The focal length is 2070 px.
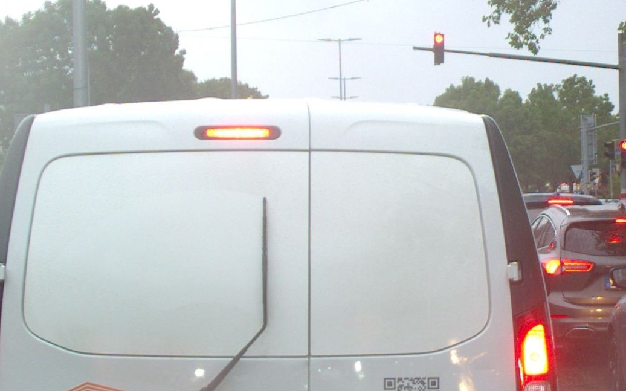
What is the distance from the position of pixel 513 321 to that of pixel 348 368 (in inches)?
18.1

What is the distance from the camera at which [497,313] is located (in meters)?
5.53

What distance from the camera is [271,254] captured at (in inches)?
217

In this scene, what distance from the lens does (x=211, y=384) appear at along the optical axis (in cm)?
547

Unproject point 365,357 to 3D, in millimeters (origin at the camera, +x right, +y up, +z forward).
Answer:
(139, -427, 5480)

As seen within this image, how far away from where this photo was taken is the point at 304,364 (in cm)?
547

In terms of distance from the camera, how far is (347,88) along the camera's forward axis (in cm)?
556

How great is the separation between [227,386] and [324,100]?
79 cm

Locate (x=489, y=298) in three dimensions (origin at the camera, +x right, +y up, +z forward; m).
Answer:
(0.47, -0.27, 5.50)

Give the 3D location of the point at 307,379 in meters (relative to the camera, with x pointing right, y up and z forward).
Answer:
(-0.02, -0.48, 5.46)

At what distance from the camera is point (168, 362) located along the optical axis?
5499 millimetres

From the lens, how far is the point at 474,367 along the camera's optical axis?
18.0ft

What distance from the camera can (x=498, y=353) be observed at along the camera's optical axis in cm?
552

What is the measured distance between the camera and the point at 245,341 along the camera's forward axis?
547 cm
